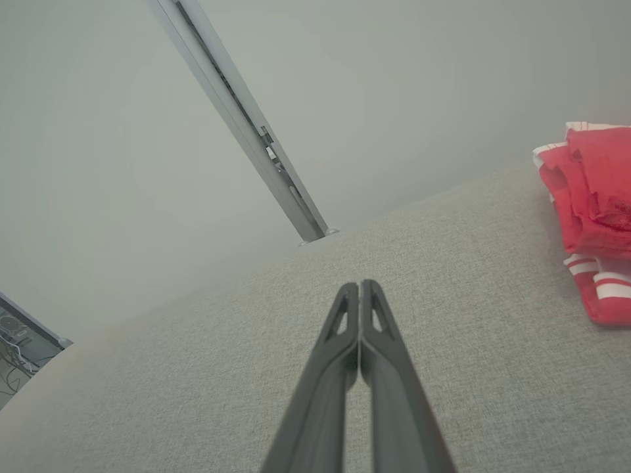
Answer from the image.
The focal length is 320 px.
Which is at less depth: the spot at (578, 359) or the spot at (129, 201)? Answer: The spot at (578, 359)
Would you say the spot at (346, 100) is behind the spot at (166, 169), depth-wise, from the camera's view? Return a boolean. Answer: False
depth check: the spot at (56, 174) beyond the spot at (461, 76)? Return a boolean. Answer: True
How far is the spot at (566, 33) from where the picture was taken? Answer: 487 mm
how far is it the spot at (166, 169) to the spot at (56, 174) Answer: 272 mm
